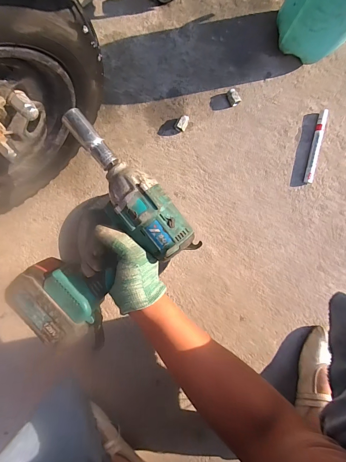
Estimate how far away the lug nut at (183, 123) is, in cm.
54.8
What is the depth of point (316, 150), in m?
0.55
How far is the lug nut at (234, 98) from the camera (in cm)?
55.1
